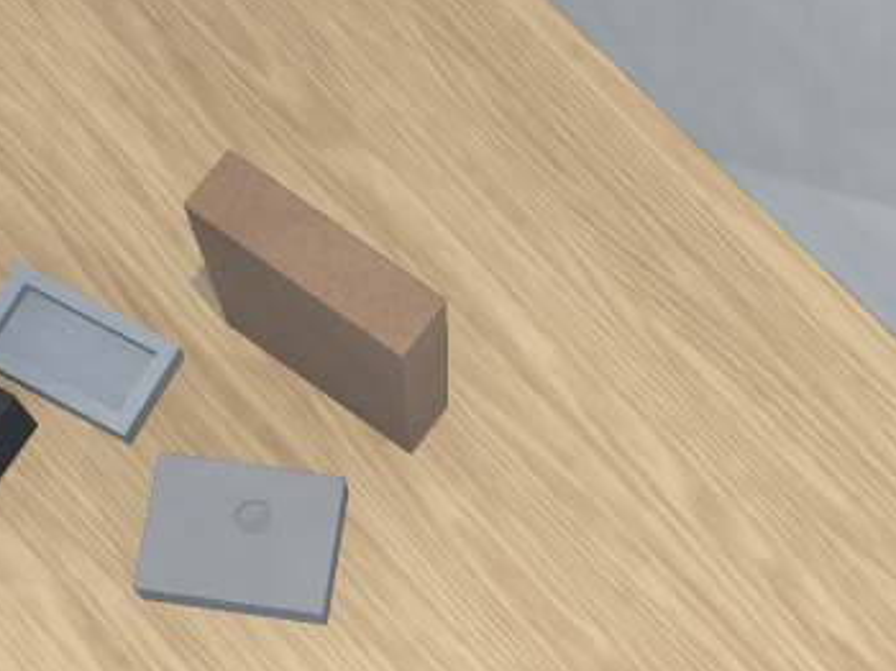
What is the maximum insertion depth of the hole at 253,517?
0.3 cm.
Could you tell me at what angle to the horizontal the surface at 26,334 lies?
0 deg.
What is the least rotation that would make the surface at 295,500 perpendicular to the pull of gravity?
0 deg.
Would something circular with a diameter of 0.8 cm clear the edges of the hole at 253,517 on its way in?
Yes.
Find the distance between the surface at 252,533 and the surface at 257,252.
13.6 cm.
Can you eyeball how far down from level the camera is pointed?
70 deg.
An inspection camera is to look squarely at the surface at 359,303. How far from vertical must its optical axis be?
1 deg.
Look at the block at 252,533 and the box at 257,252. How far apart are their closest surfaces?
2.9 cm.
